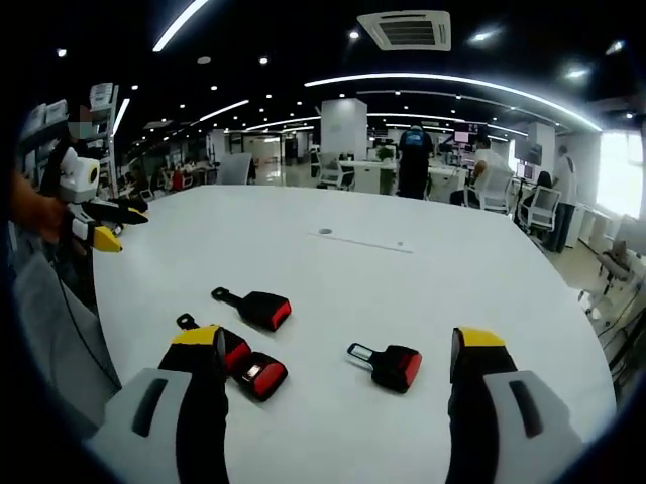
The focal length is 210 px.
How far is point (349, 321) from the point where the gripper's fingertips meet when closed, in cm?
19.3

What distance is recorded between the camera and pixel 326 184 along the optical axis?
3.416 meters

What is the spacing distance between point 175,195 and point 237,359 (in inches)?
71.77

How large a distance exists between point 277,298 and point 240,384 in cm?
14.7

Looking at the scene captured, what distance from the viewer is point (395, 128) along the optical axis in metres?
5.423

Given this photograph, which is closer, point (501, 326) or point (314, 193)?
point (501, 326)

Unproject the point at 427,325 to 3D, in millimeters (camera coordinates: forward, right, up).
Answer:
(284, 149, -136)

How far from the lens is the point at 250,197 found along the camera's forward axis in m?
1.166

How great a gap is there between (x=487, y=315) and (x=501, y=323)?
0.033 meters

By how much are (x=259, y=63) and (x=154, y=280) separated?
476.4cm

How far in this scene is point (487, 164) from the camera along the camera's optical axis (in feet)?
6.852

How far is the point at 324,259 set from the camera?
486 millimetres

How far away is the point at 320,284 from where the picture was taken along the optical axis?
1.299 feet

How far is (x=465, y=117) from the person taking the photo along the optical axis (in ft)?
14.835

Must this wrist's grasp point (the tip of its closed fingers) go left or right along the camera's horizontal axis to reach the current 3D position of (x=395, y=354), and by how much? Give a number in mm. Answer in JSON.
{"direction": "right", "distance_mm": 71}

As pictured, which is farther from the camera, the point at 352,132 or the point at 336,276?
the point at 352,132

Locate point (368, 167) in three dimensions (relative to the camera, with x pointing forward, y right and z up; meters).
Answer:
(3.420, 0.649, 1.155)

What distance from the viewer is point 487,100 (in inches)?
136.28

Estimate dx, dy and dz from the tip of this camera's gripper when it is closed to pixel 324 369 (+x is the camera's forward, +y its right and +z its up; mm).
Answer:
(99, -11, -100)

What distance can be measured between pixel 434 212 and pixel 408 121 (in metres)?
5.774

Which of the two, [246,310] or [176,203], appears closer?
[246,310]

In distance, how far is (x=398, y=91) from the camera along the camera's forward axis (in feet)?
14.113

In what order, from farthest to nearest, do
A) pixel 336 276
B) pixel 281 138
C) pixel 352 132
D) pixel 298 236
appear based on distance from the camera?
pixel 281 138
pixel 352 132
pixel 298 236
pixel 336 276

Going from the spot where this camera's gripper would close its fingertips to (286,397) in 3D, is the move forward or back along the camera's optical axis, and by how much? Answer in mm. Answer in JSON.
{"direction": "forward", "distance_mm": 58}

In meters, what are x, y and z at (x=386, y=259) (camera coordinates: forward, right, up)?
(0.484, 0.130, -0.053)

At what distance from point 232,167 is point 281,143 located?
177.48 inches

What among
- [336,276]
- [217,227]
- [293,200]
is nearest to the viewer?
[336,276]
